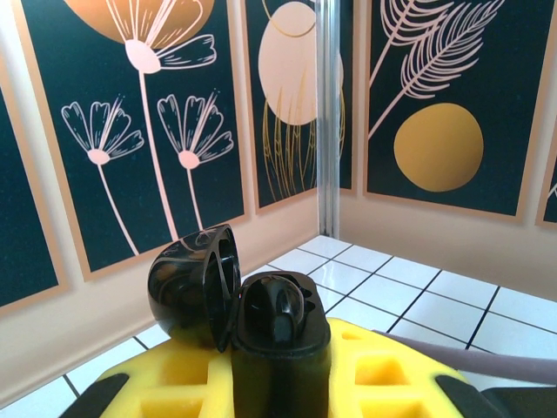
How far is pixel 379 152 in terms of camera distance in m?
0.788

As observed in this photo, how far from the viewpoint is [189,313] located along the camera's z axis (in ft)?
0.209

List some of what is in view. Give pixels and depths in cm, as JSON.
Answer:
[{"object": "open black case", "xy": [278, 327], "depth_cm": 6.4}]

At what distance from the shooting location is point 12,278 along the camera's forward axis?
0.434 metres

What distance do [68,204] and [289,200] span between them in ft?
1.536

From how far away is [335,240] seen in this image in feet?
2.739

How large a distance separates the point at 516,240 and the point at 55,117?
78.4 cm

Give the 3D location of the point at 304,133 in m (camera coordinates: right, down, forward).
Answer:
(0.064, -0.181, 0.809)

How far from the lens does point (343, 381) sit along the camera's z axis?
0.201ft

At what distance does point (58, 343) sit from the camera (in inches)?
19.15

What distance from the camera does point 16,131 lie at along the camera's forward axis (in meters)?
0.410

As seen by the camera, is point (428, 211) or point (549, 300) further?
point (428, 211)

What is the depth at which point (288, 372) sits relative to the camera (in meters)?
0.061

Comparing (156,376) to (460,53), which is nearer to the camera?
(156,376)

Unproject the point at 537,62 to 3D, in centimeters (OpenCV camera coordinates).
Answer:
(42.5, -24.2, 55.7)

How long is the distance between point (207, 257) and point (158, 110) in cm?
52.2

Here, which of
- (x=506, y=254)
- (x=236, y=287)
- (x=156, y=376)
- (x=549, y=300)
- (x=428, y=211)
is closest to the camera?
(x=156, y=376)

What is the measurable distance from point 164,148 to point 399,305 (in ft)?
1.534
